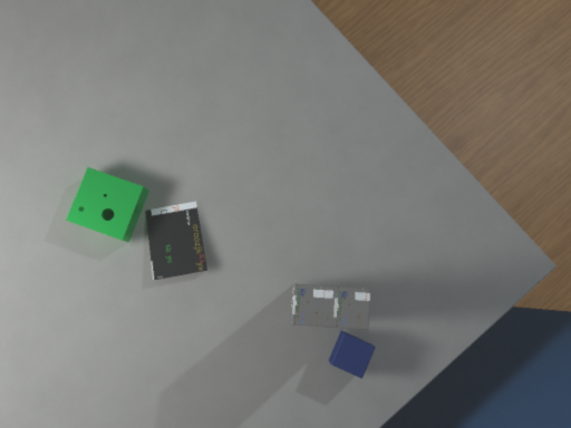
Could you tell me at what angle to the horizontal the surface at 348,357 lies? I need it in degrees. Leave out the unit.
0
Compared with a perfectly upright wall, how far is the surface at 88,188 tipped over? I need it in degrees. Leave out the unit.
90
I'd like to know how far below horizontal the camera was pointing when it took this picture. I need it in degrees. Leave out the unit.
82
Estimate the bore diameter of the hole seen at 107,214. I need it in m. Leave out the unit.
0.019
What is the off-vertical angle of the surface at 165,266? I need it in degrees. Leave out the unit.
81
